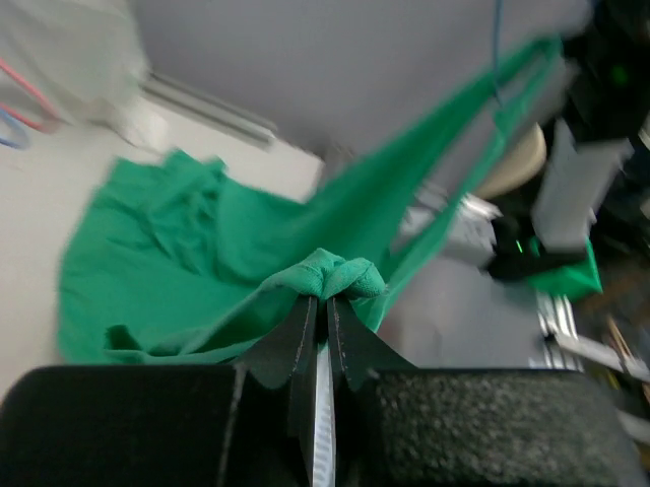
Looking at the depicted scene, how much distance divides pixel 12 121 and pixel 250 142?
1.218 ft

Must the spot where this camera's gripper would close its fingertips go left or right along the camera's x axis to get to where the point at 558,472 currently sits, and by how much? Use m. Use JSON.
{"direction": "right", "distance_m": 0.019}

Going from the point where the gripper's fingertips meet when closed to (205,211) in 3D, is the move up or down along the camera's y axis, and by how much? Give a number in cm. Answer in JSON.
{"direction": "up", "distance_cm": 7.5}

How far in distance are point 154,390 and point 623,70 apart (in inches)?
17.47

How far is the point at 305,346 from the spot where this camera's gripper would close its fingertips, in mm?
59

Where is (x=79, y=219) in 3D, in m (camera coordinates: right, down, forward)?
(-0.349, -0.042, 0.557)

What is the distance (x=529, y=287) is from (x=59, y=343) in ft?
2.73

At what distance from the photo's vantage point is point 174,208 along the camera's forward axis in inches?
23.63

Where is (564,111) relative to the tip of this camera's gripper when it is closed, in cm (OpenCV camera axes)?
(25.9, -16.8, 27.9)

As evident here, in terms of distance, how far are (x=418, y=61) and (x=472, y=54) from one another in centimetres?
8.7

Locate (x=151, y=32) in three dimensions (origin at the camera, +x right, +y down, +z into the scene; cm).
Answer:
(-32.7, -40.4, 73.4)

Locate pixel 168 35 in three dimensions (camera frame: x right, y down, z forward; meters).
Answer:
(-0.295, -0.398, 0.731)

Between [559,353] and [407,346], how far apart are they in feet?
1.13

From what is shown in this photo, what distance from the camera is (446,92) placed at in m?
0.71

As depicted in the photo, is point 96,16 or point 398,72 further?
point 398,72

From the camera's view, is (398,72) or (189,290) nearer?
(189,290)

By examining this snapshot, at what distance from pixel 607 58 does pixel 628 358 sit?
0.71m

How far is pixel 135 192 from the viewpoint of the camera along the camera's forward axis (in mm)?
603

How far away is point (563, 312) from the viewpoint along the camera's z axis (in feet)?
2.74

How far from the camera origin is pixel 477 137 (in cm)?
76.6

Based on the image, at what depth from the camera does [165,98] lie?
2.370 ft

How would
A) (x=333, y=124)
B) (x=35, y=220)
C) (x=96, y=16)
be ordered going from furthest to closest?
(x=333, y=124), (x=35, y=220), (x=96, y=16)

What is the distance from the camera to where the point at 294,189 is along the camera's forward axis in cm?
74.6

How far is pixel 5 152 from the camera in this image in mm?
571

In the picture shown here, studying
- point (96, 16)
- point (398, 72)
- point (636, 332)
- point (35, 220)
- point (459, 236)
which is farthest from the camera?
point (636, 332)

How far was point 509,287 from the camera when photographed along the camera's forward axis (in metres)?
0.81

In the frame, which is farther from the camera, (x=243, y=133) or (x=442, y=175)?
(x=442, y=175)
